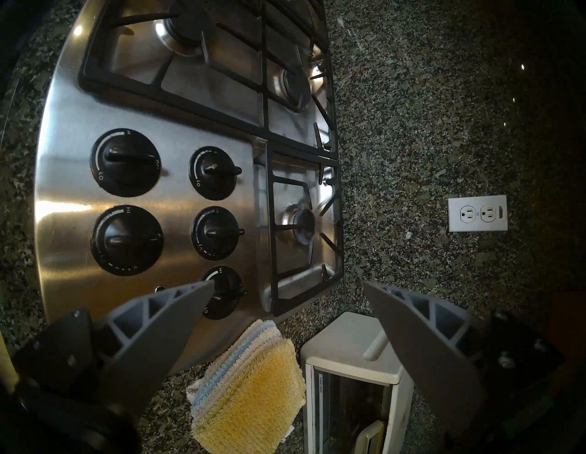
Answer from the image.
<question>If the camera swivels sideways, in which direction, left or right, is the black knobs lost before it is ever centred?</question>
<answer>Right</answer>
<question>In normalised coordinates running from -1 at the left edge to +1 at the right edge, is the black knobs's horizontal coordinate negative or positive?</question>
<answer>Negative</answer>
